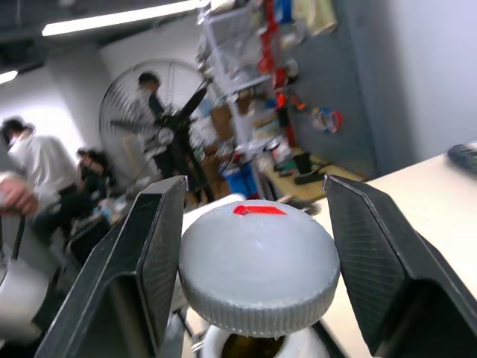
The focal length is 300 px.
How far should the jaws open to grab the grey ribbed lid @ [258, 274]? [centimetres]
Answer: 4.5 centimetres
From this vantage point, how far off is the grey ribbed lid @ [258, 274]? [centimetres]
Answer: 7.9 centimetres
